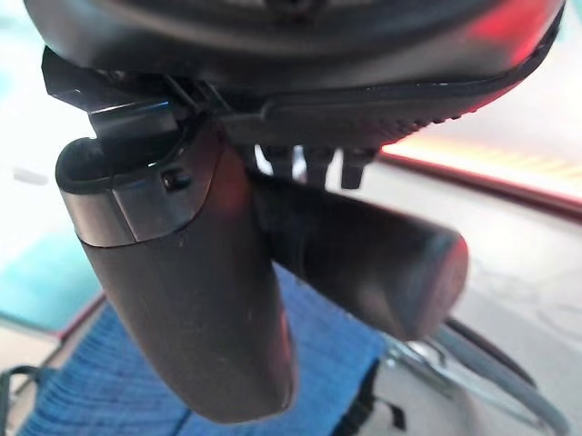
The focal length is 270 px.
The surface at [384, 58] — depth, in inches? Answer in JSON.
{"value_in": 1.8}

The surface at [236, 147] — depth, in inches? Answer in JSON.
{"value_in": 3.3}

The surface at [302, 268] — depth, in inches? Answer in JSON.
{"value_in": 2.9}

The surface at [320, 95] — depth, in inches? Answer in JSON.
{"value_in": 2.2}

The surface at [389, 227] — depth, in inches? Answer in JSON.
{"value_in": 2.5}

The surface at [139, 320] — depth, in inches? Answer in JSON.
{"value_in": 2.4}

